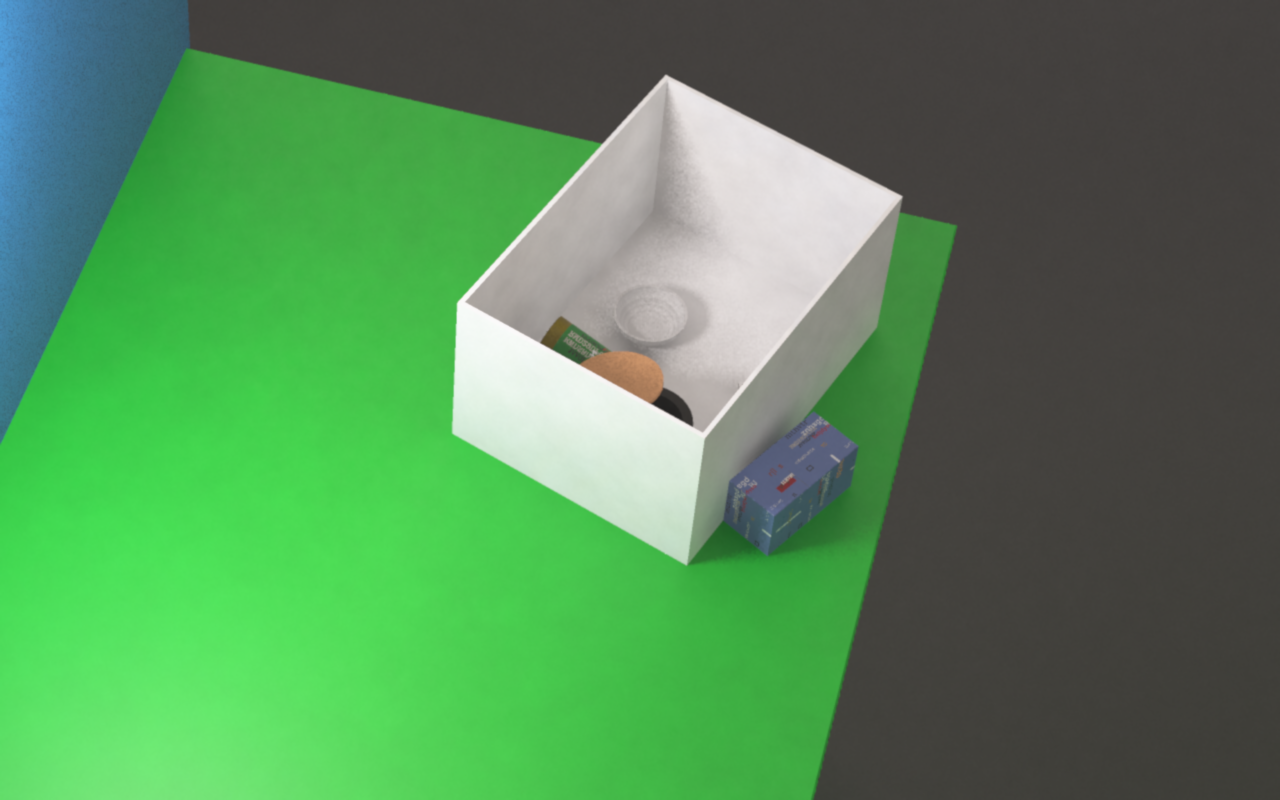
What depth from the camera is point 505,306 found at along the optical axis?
3539mm

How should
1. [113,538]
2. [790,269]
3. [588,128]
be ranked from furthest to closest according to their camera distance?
[588,128]
[790,269]
[113,538]

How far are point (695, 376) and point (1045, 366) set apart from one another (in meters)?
1.03

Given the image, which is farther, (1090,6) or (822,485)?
(1090,6)

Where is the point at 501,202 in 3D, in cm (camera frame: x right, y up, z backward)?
(-15.8, 22.5, -380.7)

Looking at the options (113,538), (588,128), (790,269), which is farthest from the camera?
(588,128)

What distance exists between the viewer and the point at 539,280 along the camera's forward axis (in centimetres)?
359.2

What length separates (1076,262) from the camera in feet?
15.41

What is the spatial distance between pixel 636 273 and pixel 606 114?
1.09 metres

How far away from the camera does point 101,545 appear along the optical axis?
3475 millimetres

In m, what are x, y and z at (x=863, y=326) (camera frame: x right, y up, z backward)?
(0.246, 0.081, -3.678)

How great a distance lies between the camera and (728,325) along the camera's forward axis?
12.185 feet

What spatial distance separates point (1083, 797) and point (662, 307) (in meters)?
0.91

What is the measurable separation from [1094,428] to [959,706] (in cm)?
50.2

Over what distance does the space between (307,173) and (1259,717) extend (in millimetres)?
1409

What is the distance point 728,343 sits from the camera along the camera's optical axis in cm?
369.8

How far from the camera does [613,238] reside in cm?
373.7

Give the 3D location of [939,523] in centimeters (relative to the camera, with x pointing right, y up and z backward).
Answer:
(39.5, -16.3, -439.6)

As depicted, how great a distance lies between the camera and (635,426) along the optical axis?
133.59 inches

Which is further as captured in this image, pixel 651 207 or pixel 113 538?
pixel 651 207

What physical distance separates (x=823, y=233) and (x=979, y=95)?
128.0 cm

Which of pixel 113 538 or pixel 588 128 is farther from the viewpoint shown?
pixel 588 128

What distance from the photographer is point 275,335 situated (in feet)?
12.02
